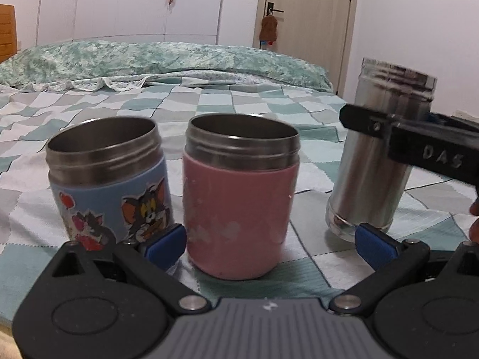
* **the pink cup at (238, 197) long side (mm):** 124
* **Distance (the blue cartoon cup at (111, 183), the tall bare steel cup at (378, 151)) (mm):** 165
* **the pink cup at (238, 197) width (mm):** 73
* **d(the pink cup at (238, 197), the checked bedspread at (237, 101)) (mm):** 633
